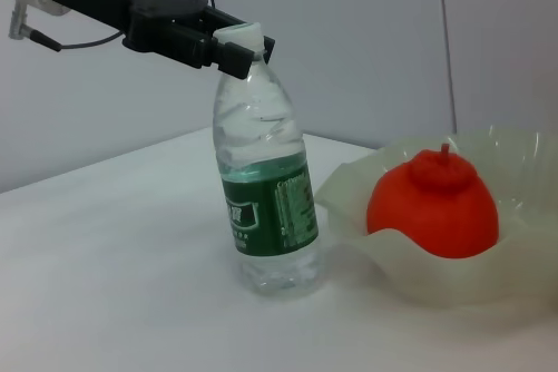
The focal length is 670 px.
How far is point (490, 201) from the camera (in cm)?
45.7
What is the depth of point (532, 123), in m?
0.554
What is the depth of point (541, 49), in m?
0.526
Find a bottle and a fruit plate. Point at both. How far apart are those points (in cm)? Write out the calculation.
Bottle: at (258, 140), depth ~ 42.7 cm
Fruit plate: at (530, 169), depth ~ 51.4 cm
Offset across the image ~ 21.0 cm
Depth offset = 51.4 - 42.7 = 8.7 cm
Straight-line distance = sqrt(offset across the image**2 + depth offset**2) = sqrt(21.0**2 + 8.7**2) = 22.7 cm
